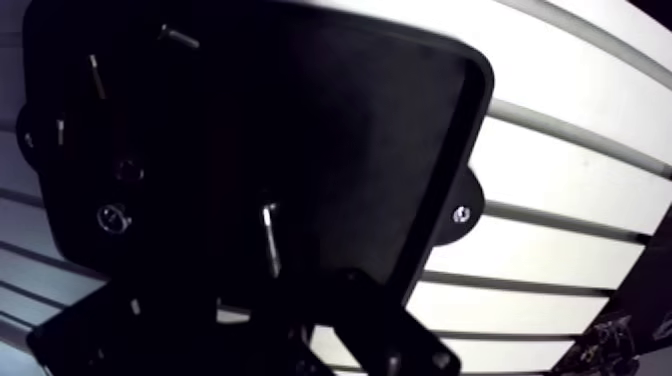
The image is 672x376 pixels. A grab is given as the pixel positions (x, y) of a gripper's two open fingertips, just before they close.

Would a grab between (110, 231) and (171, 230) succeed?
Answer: No

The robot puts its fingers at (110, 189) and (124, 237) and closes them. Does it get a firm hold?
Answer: Yes

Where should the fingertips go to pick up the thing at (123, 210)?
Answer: [[90, 236], [149, 189]]

